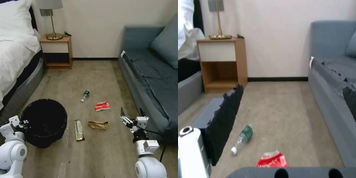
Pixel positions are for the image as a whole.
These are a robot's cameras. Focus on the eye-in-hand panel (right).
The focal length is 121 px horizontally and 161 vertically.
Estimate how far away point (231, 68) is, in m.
1.545
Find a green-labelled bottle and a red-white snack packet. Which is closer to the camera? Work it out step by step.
Green-labelled bottle: at (242, 139), depth ≈ 71.3 cm
Red-white snack packet: at (272, 159), depth ≈ 59.8 cm
Compare the depths: 59.8 < 71.3
Closer to the camera: red-white snack packet
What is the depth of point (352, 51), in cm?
119.5
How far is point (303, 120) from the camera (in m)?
0.939
